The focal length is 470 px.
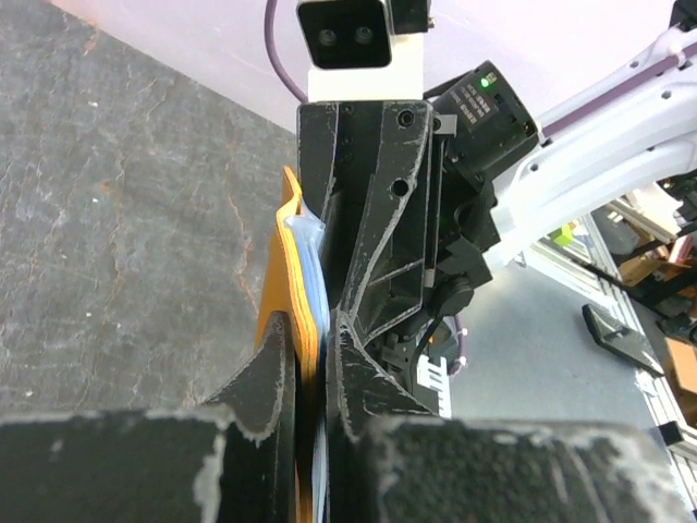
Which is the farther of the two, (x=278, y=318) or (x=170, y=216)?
(x=170, y=216)

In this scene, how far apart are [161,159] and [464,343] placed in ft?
1.336

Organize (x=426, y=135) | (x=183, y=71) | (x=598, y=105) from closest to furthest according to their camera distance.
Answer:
1. (x=426, y=135)
2. (x=598, y=105)
3. (x=183, y=71)

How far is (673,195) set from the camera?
1245mm

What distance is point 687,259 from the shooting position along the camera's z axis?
117.47 inches

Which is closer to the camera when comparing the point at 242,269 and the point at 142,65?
the point at 242,269

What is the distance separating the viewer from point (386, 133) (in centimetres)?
21.6

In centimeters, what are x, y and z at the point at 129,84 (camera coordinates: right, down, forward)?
(-26.4, -21.3, 54.7)

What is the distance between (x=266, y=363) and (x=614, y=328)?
2.655 feet

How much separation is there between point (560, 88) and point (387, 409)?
69.5 cm

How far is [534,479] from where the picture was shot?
0.104 ft

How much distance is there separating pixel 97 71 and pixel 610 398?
791 mm

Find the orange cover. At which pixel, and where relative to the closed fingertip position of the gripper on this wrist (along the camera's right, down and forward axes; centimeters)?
(278, 289), offset (-0.9, -1.1, -1.8)

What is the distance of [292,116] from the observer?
0.684 meters

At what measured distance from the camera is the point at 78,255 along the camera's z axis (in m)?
0.378

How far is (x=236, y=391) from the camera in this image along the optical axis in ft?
0.278

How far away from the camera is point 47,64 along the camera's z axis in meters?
0.493

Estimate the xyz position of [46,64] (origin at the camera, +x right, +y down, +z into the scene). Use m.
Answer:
(-0.332, -0.216, 0.493)
